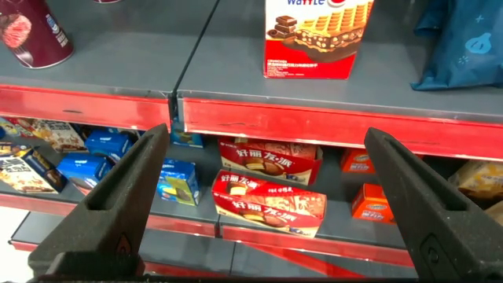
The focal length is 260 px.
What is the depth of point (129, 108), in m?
0.306
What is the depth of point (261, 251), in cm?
89.8
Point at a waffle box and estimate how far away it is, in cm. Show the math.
Pixel: (315, 27)
Edge pixels: (264, 38), (360, 39)
Size in pixels = √((360 - 264)² + (39 - 38)²) = 96 px
Physical size ≈ 9.7 cm
Distance = focal length · physical size / size in pixels = 260 · 9.7 / 96 = 26.3 cm
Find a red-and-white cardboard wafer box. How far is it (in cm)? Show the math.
Pixel: (284, 207)
Edge pixels: (212, 190), (323, 218)
Size in pixels = √((323 - 212)² + (218 - 190)²) = 114 px
Physical size ≈ 23.2 cm
Distance = focal length · physical size / size in pixels = 260 · 23.2 / 114 = 52.9 cm
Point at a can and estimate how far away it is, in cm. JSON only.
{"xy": [32, 34], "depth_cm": 30.8}
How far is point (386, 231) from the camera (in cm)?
58.1
